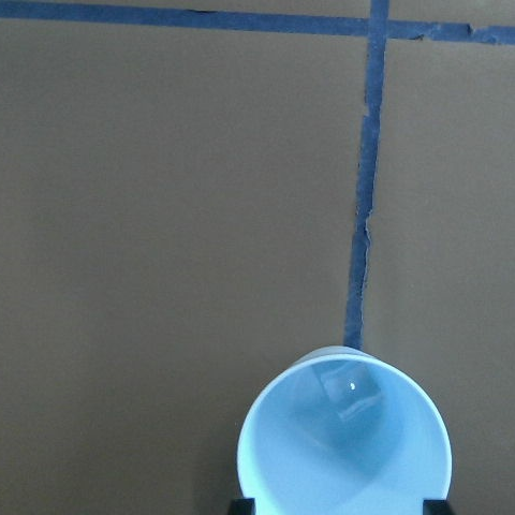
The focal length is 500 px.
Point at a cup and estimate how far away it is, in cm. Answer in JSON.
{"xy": [343, 437], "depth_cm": 25.4}
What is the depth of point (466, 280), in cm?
25.8
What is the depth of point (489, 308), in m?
0.258
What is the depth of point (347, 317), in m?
0.261
